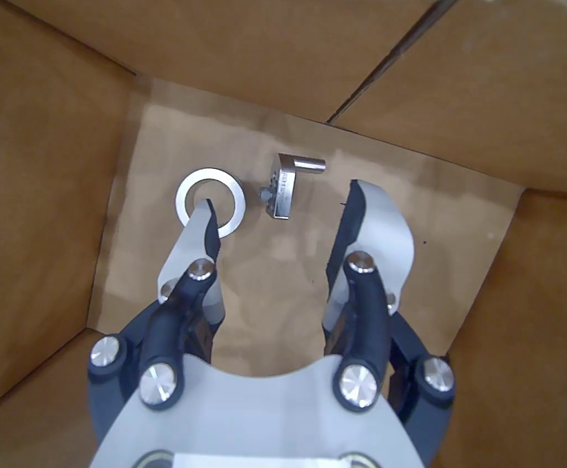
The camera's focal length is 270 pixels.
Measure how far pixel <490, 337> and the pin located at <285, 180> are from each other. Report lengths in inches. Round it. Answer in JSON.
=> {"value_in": 7}
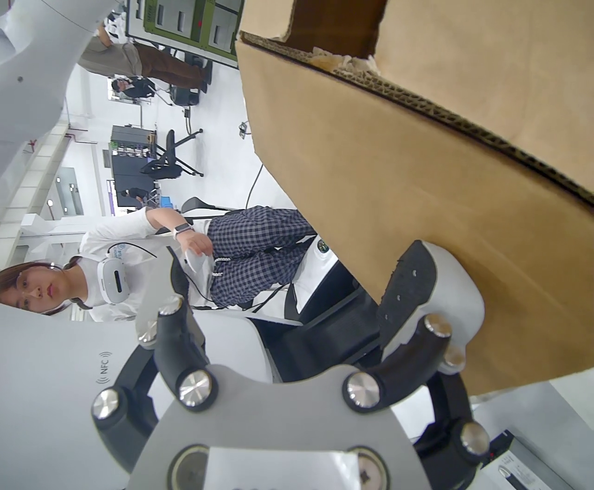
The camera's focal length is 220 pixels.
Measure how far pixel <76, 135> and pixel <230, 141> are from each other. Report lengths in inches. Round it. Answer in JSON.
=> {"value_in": 181}
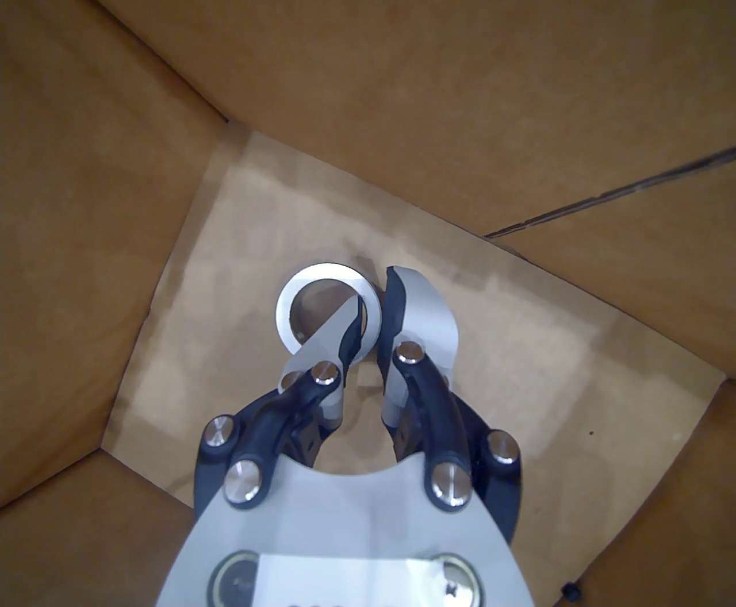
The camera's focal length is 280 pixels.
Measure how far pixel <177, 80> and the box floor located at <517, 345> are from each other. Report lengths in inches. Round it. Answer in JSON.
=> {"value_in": 8}
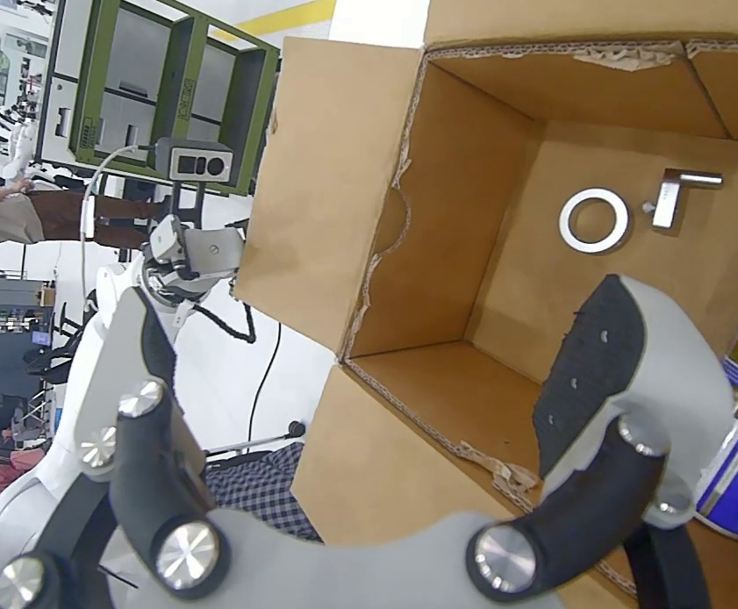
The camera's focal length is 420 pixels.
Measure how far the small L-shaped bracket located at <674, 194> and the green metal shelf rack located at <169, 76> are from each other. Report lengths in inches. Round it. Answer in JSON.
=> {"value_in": 74}
